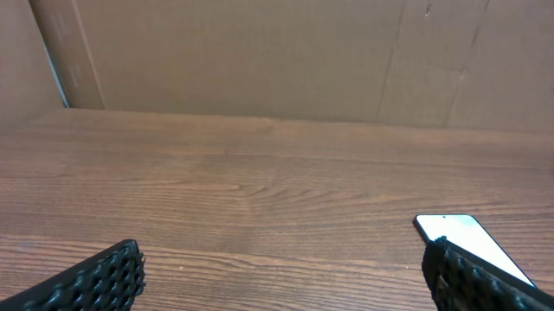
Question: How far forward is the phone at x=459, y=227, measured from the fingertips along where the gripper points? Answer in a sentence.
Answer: That'd be 18.8 centimeters.

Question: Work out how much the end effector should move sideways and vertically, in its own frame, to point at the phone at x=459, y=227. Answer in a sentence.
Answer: In the gripper's frame, pointing the fingers straight at the phone at x=459, y=227 calls for a shift of 21.4 centimeters to the right and 14.8 centimeters down.

